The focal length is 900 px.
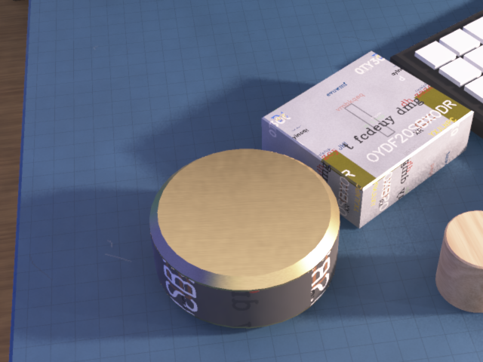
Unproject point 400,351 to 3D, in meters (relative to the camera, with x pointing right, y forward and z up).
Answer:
(0.068, 0.384, -0.073)

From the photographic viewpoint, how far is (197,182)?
410mm

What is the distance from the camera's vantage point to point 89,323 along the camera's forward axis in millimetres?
399

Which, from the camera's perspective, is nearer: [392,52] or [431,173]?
[431,173]

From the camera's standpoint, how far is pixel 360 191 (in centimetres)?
41.6

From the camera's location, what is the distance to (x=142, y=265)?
16.60 inches

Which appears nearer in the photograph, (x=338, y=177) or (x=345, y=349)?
(x=345, y=349)

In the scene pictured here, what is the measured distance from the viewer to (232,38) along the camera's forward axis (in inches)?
21.43

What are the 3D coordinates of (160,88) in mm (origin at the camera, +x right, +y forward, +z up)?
(-46, 513, 53)

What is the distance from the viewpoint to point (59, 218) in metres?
0.444

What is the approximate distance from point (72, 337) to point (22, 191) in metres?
0.097

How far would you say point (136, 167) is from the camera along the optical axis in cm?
46.8

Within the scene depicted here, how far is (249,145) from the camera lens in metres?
0.477

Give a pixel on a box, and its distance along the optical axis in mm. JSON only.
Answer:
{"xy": [369, 133], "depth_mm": 440}

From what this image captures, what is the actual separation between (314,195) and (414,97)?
94 mm

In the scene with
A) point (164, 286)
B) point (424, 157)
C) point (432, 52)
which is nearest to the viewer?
point (164, 286)

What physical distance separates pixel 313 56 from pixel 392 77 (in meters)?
0.073

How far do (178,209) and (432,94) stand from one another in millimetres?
151
